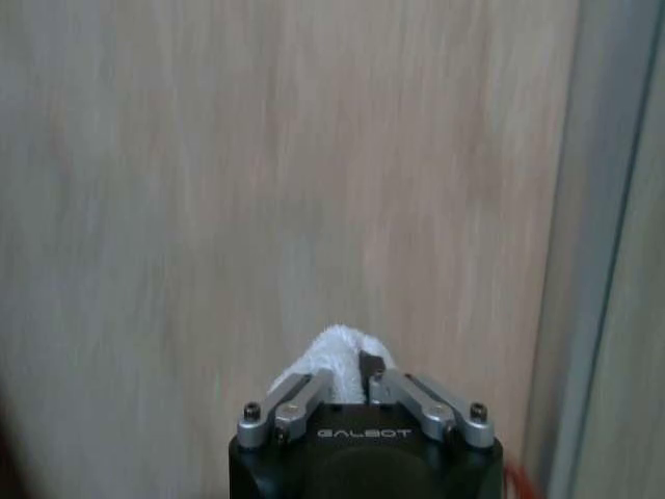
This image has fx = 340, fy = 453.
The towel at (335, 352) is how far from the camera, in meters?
0.178m.

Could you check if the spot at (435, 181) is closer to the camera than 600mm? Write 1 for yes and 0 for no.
1

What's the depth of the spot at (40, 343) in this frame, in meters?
0.265m.

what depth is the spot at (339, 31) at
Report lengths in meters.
0.226m.

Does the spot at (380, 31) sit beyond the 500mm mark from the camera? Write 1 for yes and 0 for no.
0

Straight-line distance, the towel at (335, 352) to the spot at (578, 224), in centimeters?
23.6cm.

